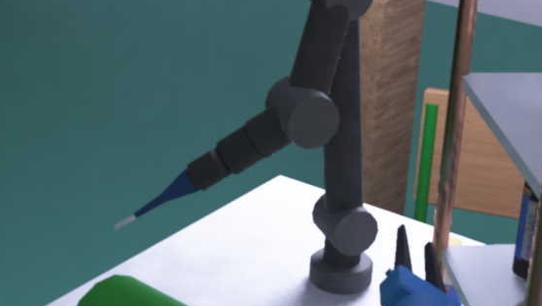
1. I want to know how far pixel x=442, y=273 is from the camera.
Approx. 1.48 m.
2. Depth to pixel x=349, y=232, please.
Approx. 1.77 m.
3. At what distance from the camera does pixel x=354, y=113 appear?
Approx. 1.71 m.
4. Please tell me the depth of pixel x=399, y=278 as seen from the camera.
Approx. 1.28 m.
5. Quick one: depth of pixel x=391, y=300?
Approx. 1.28 m.
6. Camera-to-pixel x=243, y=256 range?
Approx. 1.90 m.
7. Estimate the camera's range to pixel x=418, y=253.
Approx. 1.94 m.
